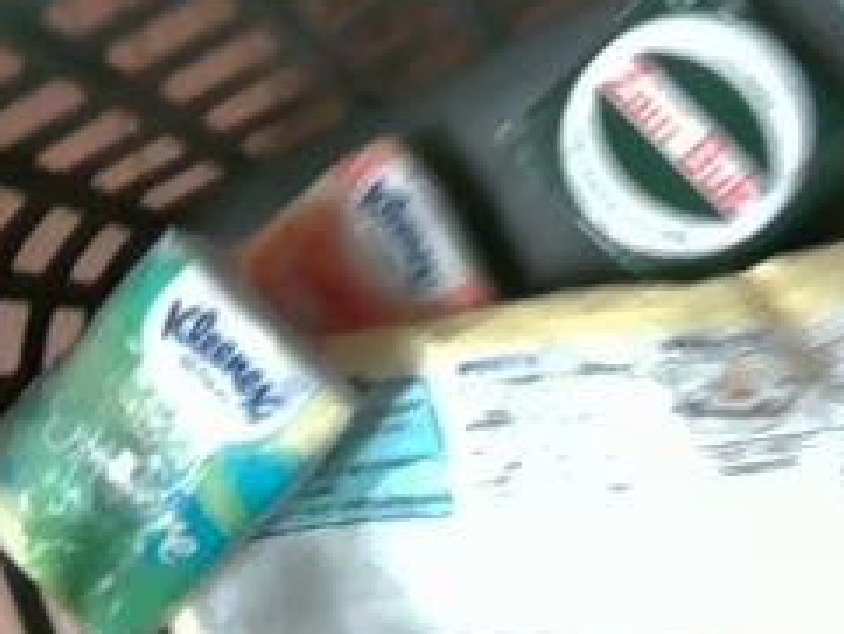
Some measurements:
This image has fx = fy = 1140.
On which side should I place a label so it sits over the teal pack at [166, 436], left or right?
Answer:
Left
Compared with the teal pack, which side edge of the frame is the packet at [576, 607] closer to, left or right?
Answer:
Right
Assuming x increases rightward, does the packet at [576, 607] have a smaller x-coordinate than the image's centre pixel?
Answer:
No
